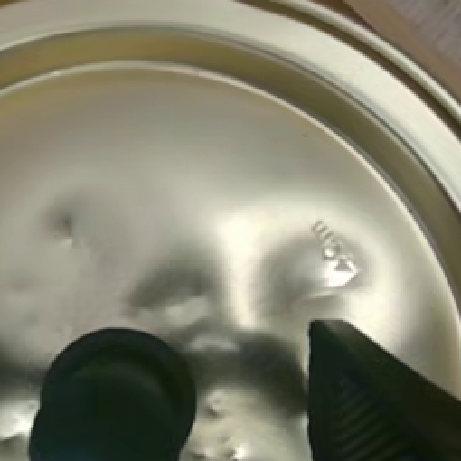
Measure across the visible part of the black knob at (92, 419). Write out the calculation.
True size ~ 2.3 cm
Endpoints: (40, 402), (179, 448)
Size in pixels = sqrt((179 - 40)**2 + (448 - 402)**2) = 146 px
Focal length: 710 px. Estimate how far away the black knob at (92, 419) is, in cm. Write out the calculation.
Depth = focal length * true size / size in pixels = 710 * 2.3 / 146 = 11.2 cm
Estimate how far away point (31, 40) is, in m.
0.138
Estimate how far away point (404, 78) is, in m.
0.136
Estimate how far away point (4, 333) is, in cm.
13.3
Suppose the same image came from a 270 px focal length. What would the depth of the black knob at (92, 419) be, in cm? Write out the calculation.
Depth = focal length * true size / size in pixels = 270 * 2.3 / 146 = 4.3 cm
